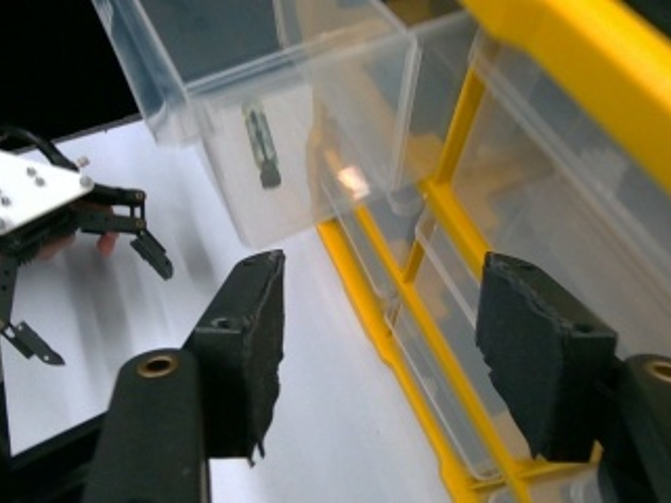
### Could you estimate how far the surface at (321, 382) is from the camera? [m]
0.373

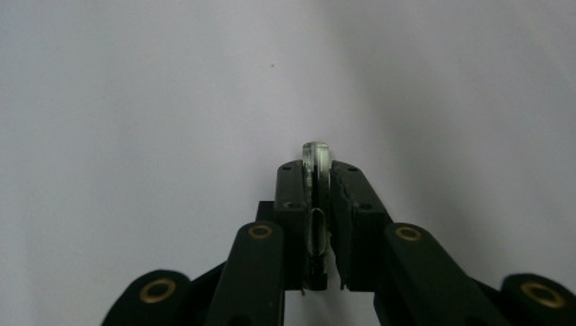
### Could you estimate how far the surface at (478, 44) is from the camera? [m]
0.129

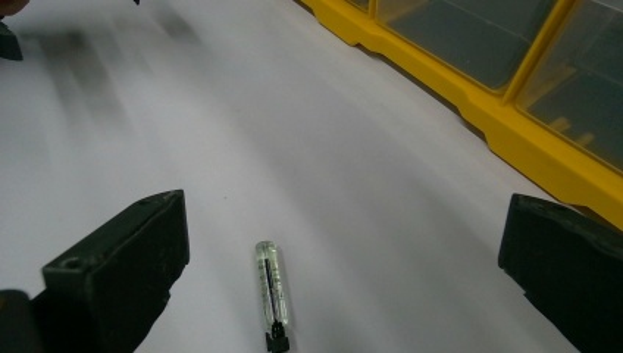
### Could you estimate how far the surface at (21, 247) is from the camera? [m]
0.181

